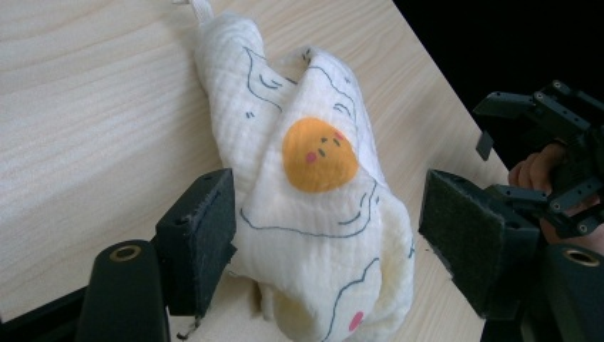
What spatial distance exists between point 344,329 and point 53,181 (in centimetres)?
14.6

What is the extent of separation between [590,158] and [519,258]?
0.259 meters

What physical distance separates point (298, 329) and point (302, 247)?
31 mm

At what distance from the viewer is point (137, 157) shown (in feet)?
0.547

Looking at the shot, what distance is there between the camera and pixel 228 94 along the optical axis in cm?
14.0

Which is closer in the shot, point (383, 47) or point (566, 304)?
point (566, 304)

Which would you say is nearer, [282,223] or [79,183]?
[282,223]

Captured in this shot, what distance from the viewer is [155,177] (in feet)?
0.554

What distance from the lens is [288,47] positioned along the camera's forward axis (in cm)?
25.8

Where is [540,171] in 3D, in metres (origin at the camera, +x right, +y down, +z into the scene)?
(0.221, 0.000, 0.284)

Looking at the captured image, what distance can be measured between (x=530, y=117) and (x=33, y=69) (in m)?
0.354

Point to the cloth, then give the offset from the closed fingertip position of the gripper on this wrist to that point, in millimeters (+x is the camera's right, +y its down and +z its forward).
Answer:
(314, 193), offset (-5, 2, 16)

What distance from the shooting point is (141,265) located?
2.47 inches

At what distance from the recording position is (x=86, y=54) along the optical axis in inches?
6.64

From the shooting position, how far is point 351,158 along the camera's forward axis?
0.133m

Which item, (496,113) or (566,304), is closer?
(566,304)

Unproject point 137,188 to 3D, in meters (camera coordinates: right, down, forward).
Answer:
(-0.087, 0.009, 0.162)

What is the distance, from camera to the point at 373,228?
0.130 meters
